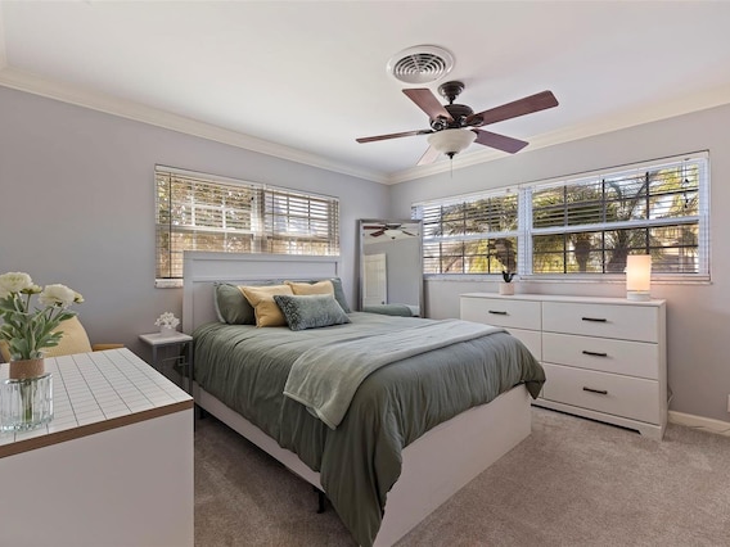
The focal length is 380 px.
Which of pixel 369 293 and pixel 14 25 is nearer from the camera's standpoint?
pixel 14 25

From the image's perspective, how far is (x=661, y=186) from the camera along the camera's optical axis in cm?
301

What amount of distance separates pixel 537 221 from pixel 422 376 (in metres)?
2.61

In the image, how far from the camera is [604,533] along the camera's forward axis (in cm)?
167

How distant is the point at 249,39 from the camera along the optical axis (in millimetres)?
2083

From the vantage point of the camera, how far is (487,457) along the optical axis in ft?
7.30

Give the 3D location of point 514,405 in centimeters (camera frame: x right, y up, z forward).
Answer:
(99, -87, 247)

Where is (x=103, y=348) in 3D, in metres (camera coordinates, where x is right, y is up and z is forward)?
(-1.77, -0.51, 2.57)

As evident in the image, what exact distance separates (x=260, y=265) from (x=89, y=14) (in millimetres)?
2166

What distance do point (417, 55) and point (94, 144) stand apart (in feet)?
7.85

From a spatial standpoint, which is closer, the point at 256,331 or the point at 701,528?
the point at 701,528

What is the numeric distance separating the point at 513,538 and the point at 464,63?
2.53 m

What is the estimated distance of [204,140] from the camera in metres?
3.37

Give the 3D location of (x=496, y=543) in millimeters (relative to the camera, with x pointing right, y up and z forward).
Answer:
(573, -1174, 1625)

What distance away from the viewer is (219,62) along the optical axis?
2310 millimetres

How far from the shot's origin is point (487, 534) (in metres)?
1.68

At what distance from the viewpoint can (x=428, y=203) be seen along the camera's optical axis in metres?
4.62

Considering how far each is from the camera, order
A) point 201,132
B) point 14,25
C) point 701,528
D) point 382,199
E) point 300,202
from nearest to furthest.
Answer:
point 701,528
point 14,25
point 201,132
point 300,202
point 382,199

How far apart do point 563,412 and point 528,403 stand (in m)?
0.68

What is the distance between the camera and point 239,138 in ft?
11.7

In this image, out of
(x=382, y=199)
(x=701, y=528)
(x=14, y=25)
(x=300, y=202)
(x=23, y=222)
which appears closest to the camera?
(x=701, y=528)

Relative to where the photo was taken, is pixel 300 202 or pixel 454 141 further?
pixel 300 202

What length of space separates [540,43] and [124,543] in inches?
110
